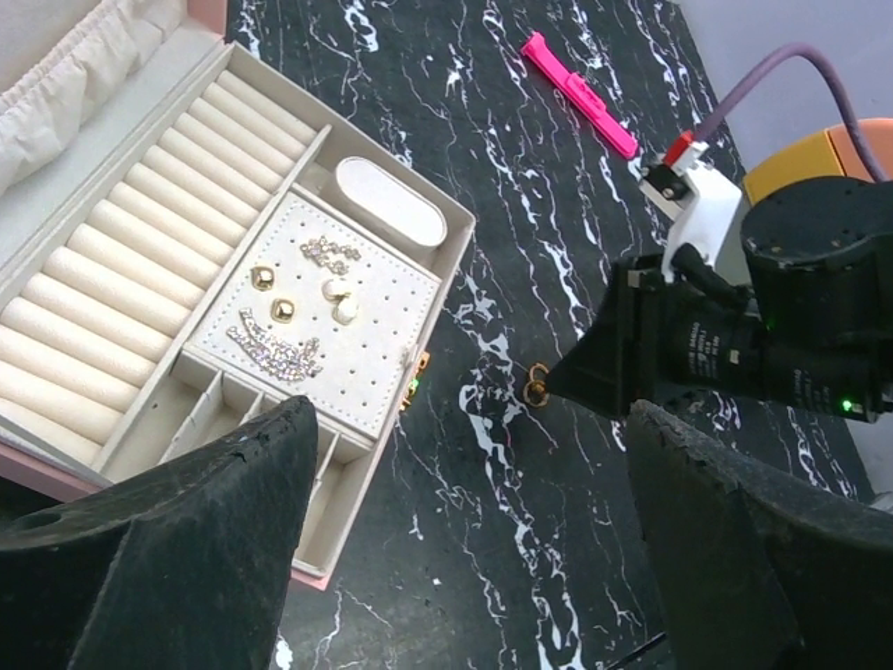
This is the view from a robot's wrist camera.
Judging by eye, the gold stud @ (282, 306) is 29.0 cm from the camera.
Centering the tool tip on the gold stud @ (282, 306) calls for a sideways translation of 9.2 cm to the left.
